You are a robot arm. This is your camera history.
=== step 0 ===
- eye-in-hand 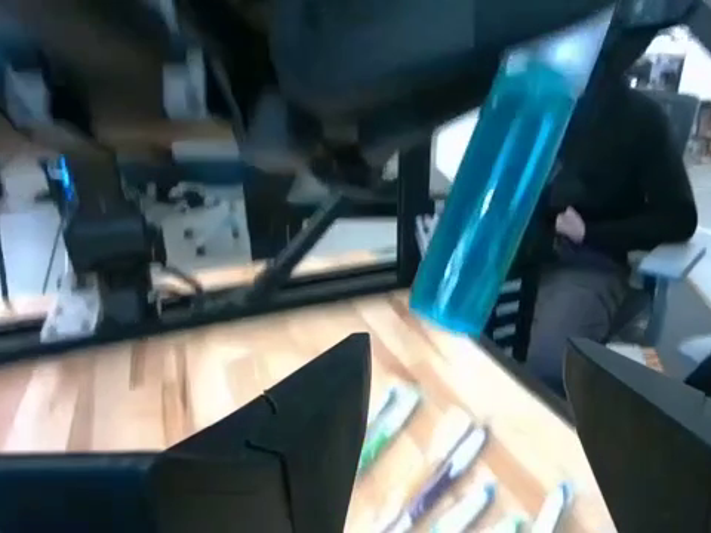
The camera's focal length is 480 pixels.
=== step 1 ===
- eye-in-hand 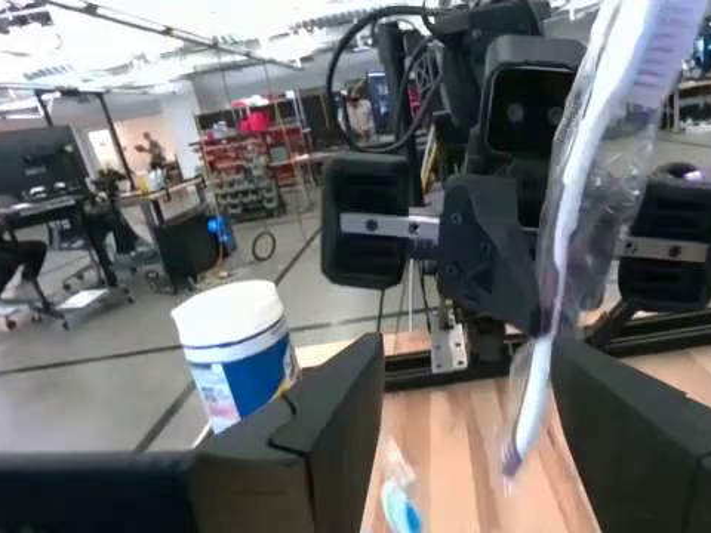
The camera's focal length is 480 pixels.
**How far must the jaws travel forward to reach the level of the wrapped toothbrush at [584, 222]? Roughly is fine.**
30 millimetres

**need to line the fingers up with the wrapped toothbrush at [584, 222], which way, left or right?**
Right

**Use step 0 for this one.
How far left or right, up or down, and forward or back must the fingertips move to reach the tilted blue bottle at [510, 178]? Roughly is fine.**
Right: 10 millimetres, then up: 37 millimetres, then forward: 18 millimetres

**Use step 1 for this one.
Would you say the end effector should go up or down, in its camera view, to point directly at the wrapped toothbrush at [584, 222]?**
Up

